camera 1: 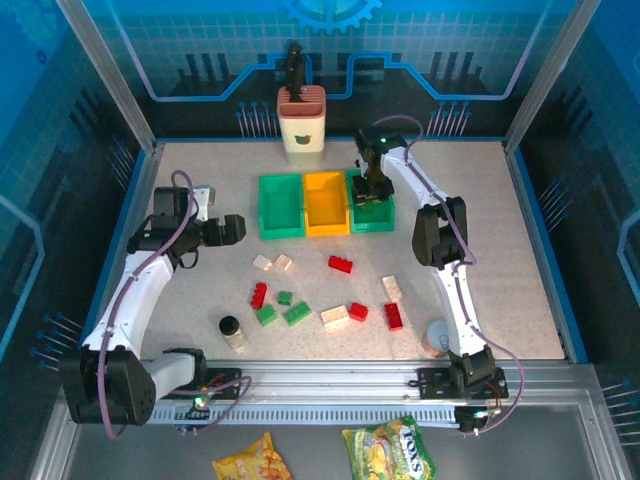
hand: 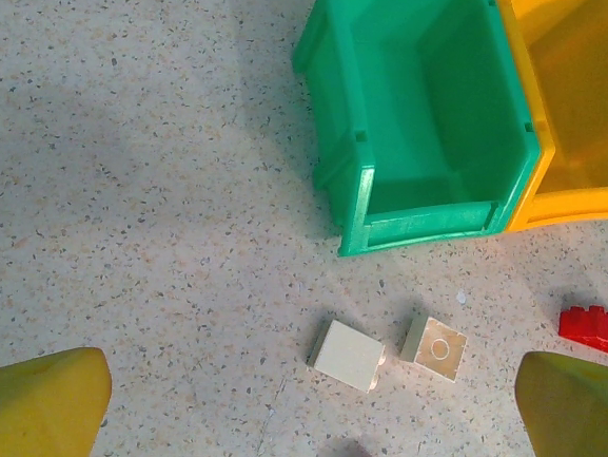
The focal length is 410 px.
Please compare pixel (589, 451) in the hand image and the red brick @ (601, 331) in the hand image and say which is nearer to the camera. pixel (589, 451) in the hand image
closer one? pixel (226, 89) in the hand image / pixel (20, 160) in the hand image pixel (20, 160) in the hand image
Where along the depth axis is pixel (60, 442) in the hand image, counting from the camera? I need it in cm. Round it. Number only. 8
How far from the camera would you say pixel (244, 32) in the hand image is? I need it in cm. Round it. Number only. 30
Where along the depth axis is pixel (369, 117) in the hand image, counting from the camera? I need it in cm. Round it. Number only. 31
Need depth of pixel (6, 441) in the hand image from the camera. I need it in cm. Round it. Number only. 6
